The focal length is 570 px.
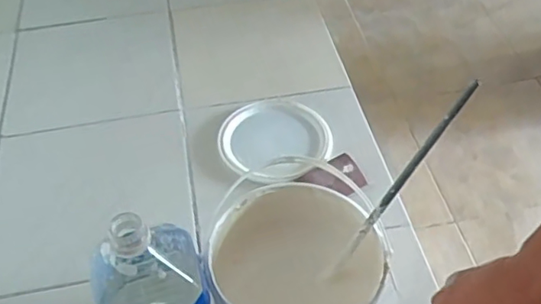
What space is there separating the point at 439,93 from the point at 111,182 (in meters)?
0.919

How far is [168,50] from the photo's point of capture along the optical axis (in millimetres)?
1071

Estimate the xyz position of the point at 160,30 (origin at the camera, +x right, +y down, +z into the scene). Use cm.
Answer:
(-21.7, -24.0, 112.1)

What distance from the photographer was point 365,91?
1.461 meters

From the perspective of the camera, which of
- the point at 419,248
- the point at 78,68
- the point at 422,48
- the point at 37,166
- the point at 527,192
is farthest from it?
the point at 422,48

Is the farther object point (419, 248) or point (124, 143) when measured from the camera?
point (124, 143)

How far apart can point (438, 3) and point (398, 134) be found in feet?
1.927

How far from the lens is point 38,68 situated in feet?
3.344

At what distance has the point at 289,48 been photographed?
3.651 ft

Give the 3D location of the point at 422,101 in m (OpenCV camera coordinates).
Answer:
(0.388, -0.127, 1.442)

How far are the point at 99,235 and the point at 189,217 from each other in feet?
0.418

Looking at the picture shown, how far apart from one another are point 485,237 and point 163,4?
848 mm

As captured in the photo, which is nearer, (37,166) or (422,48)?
(37,166)

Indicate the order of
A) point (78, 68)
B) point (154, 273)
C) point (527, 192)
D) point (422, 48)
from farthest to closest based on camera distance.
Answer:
point (422, 48) → point (527, 192) → point (78, 68) → point (154, 273)

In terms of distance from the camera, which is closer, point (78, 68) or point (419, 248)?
point (419, 248)

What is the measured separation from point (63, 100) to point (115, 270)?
0.619 meters

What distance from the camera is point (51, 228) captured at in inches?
32.03

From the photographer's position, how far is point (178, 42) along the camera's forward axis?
1047mm

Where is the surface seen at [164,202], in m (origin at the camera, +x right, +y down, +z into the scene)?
(-0.159, 0.076, 0.853)

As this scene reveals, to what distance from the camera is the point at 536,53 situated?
1.577m

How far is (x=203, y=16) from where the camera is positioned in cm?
113.0

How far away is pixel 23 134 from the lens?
94.4 cm

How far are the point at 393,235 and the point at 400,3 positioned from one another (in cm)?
116.0
